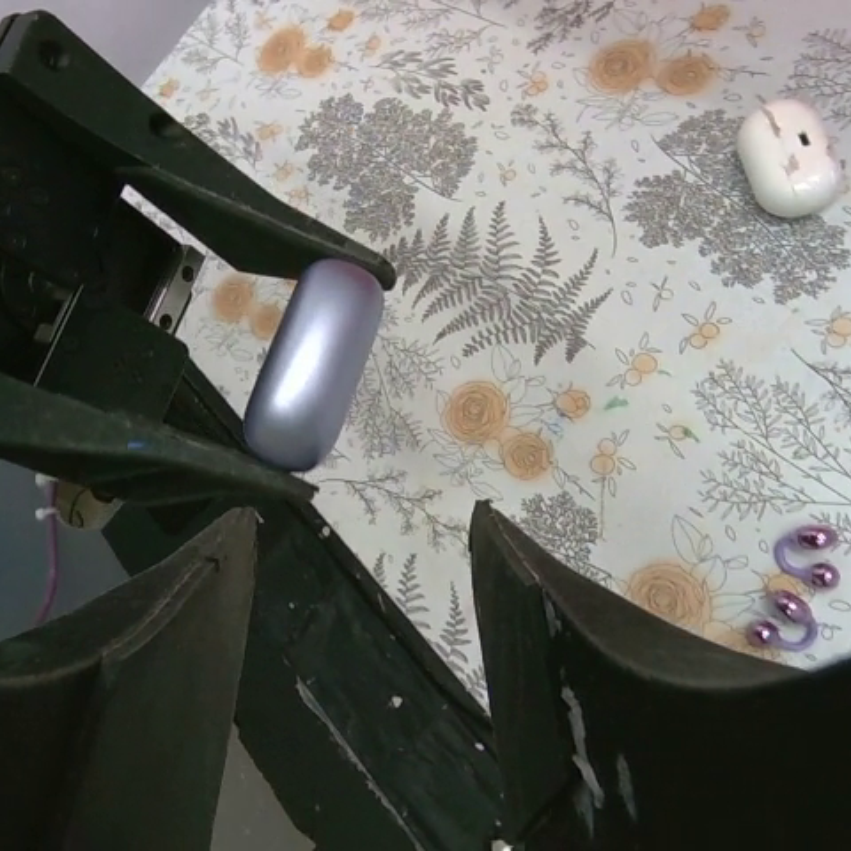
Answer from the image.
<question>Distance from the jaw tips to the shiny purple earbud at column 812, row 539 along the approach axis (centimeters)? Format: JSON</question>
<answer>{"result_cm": 8.7}</answer>
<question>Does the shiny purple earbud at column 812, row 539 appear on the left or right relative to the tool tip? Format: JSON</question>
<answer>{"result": "right"}</answer>
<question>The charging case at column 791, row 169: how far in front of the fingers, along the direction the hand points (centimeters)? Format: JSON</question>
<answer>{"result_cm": 24.9}</answer>
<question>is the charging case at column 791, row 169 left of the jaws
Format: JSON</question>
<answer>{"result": false}</answer>
